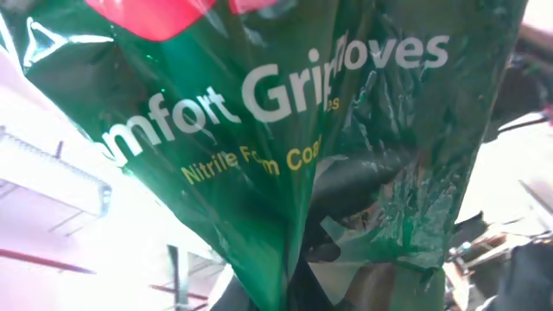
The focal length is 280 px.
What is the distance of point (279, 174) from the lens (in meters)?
0.068

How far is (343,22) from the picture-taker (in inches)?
2.79

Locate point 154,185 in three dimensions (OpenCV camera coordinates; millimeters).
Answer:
(-29, 7, 68)

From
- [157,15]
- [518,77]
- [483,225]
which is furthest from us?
[483,225]

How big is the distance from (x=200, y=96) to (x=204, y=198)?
0.082ft

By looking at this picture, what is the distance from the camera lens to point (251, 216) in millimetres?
70

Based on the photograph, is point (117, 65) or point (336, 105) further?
point (336, 105)

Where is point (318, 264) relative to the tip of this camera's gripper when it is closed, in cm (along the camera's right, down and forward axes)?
(1.7, 0.6, 0.9)

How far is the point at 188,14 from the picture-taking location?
0.057 m

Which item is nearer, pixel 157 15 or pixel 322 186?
pixel 157 15

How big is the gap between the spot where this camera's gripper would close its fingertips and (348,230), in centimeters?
2.9

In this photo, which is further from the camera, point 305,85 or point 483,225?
point 483,225

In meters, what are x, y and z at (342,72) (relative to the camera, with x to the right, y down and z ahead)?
(0.019, -0.023, 0.078)

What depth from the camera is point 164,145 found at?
6.6 cm

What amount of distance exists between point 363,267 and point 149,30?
0.103 metres

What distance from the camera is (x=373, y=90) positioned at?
0.273ft

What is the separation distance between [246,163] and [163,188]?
0.070 feet

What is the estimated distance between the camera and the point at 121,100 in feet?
0.206

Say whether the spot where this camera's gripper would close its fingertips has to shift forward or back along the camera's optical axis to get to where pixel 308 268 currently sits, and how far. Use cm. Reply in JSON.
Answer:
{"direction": "back", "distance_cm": 2.1}

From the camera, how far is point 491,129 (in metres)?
0.321

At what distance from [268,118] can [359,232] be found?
6.2 centimetres

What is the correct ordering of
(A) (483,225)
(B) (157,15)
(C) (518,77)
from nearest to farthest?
(B) (157,15)
(C) (518,77)
(A) (483,225)

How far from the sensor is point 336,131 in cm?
8.6

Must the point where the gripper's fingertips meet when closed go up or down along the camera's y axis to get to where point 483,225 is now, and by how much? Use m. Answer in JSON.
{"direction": "down", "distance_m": 0.087}

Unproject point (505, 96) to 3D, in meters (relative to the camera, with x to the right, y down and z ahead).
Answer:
(0.272, -0.068, 0.325)
